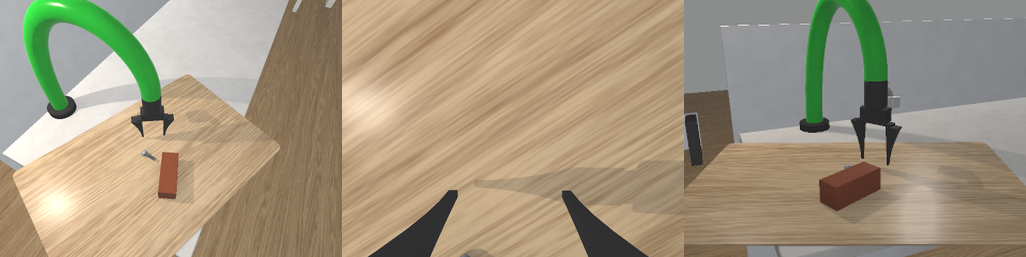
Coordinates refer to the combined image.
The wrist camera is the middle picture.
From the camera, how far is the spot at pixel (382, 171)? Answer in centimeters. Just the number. 13.2
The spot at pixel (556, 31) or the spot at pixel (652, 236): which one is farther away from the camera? spot at pixel (652, 236)
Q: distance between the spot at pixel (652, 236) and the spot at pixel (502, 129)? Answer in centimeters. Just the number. 12.8
